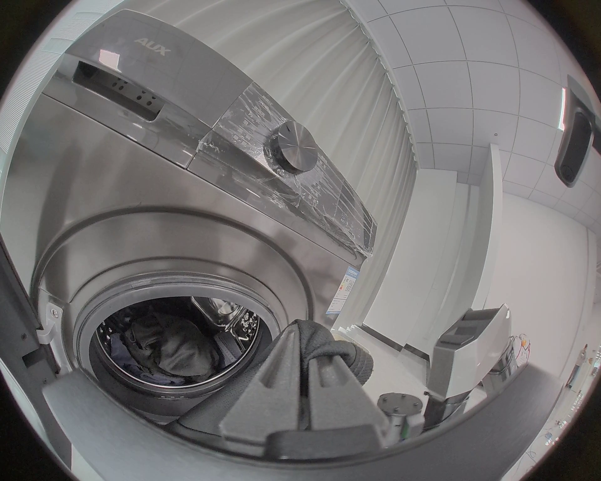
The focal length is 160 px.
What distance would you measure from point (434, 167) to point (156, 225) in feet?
11.034

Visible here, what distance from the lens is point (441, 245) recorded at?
6.125 feet

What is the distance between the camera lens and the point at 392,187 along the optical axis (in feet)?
5.505

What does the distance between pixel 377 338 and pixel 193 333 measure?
2505 millimetres

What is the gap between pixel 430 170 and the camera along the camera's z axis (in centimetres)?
220.7

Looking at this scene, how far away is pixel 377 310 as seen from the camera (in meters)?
2.155

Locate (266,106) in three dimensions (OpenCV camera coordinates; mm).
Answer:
(-35, -143, 141)

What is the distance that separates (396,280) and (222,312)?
2.355 meters

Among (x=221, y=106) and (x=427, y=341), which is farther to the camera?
(x=427, y=341)

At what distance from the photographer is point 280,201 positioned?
0.179 m

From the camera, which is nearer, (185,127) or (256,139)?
(185,127)

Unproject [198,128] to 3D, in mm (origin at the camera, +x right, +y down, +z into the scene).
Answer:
(-84, -93, 104)

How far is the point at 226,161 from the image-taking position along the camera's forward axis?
13.0 centimetres

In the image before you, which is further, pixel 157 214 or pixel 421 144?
pixel 421 144

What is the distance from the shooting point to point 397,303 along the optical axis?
201.4 centimetres

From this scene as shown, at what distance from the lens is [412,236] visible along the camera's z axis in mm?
2151

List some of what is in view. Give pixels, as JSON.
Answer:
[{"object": "cloth", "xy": [329, 345]}]

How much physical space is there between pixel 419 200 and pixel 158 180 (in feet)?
9.838
